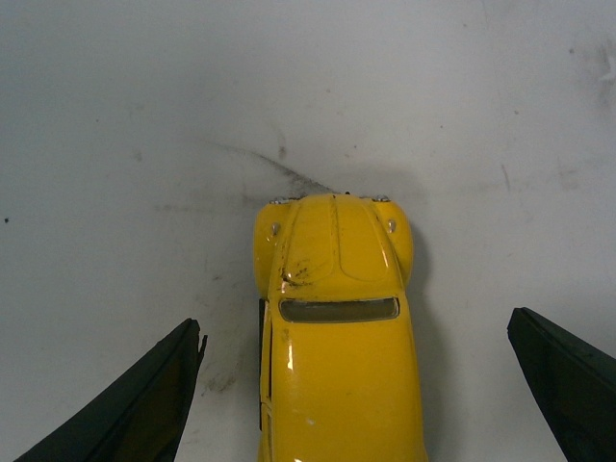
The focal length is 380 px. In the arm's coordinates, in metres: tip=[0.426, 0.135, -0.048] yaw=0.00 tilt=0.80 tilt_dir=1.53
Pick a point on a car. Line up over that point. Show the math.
Car: at (336, 347)
Where the gripper would land: (338, 321)
Gap right in the picture ~ -0.001 m
Gap up in the picture ~ -0.007 m
Picture right, in the arm's axes = (cos(yaw), sin(yaw)) = (cos(0.00), sin(0.00)) = (1.000, 0.000)
Picture up, in the arm's axes = (-sin(yaw), cos(yaw)) = (0.000, 1.000)
Move = gap right * picture right + gap up * picture up = -0.001 * (1.000, 0.000) + (-0.007) * (0.000, 1.000) = (-0.001, -0.007) m
Goal = tip + move = (0.426, 0.135) + (-0.001, -0.007) = (0.425, 0.128) m
Length of the move = sqrt((-0.001)**2 + (-0.007)**2) = 0.007 m
Already lined up (within 0.02 m)? 0.007 < 0.02, so yes
